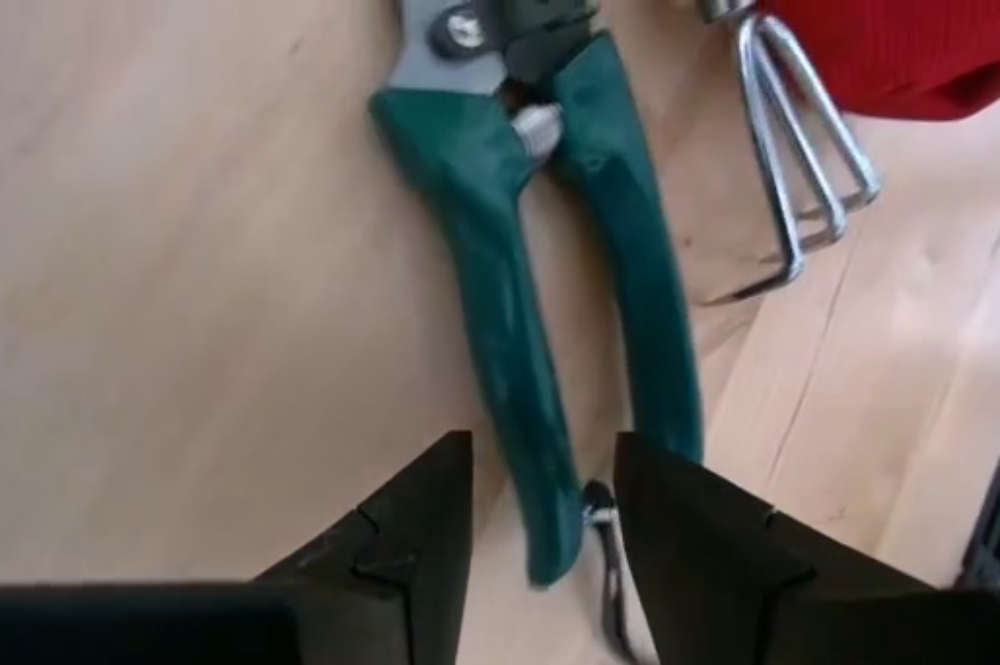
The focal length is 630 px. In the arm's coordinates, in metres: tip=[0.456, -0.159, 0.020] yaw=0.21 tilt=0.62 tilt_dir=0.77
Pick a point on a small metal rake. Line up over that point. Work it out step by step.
Small metal rake: at (798, 137)
Where the gripper would land: (523, 457)
Offset right in the image ≈ 0.075 m
Offset up in the image ≈ 0.069 m
Image right, in the arm's axes = (cos(yaw), sin(yaw)) = (cos(0.21), sin(0.21)) = (0.978, 0.208)
Image up, in the arm's axes = (-sin(yaw), cos(yaw)) = (-0.208, 0.978)
Move = offset right × image right + offset up × image up = 0.075 × (0.978, 0.208) + 0.069 × (-0.208, 0.978) = (0.059, 0.083) m
Target = tip + move = (0.456, -0.159) + (0.059, 0.083) = (0.515, -0.076) m
Length of the move = √(0.059² + 0.083²) = 0.102 m
Already lined up (within 0.02 m)? 0.102 ≥ 0.02, so no
